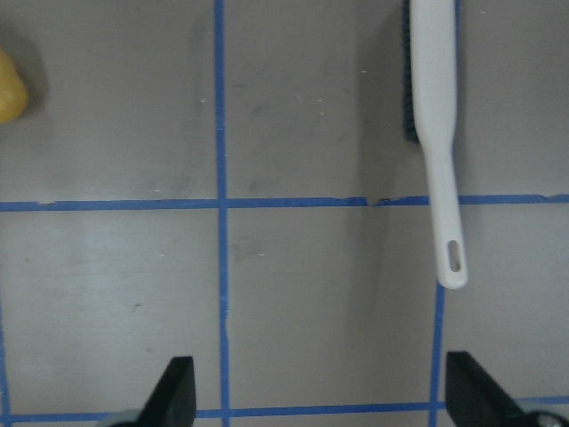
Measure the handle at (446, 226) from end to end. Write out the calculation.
True size ≈ 12.5 cm
Edge pixels: (438, 150), (454, 288)
Apparent size = √((454 − 438)² + (288 − 150)²) = 139 px
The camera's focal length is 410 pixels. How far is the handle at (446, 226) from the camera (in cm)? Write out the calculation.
Distance from the camera = focal length × true size ÷ apparent size = 410 × 12.5 ÷ 139 = 36.9 cm
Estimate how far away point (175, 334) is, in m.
0.451
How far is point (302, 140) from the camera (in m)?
0.427
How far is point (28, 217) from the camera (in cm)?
42.9
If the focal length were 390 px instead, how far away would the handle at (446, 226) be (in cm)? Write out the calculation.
Distance from the camera = focal length × true size ÷ apparent size = 390 × 12.5 ÷ 139 = 35.1 cm
